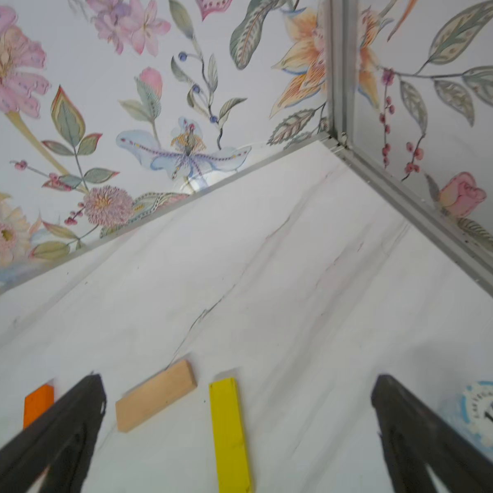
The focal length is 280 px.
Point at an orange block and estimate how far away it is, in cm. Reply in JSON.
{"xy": [40, 399], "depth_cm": 33.7}
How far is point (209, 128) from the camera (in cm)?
49.6
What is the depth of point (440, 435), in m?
0.07
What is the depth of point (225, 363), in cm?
31.4
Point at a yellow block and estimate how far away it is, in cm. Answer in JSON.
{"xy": [229, 396], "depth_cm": 28.5}
